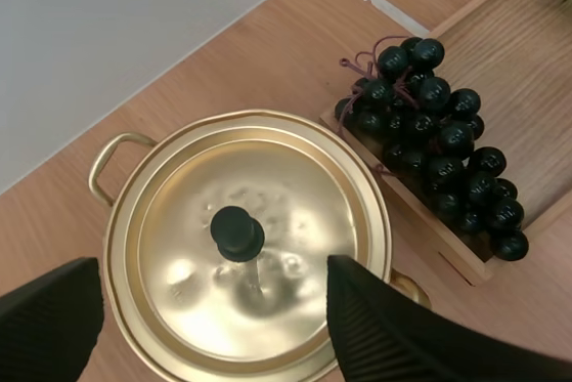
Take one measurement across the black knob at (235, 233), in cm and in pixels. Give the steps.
Actual span ≈ 2.5 cm
Edges: (219, 250), (252, 217)
Span in pixels = sqrt((252 - 219)^2 + (250 - 217)^2) = 47 px
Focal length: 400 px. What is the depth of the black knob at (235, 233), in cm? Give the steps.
Depth = focal length * actual span / span in pixels = 400 * 2.5 / 47 = 21.3 cm
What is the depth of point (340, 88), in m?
0.34
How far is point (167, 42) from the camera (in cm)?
35.9
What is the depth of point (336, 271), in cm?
11.1
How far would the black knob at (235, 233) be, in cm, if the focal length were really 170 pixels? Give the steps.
Depth = focal length * actual span / span in pixels = 170 * 2.5 / 47 = 9.0 cm
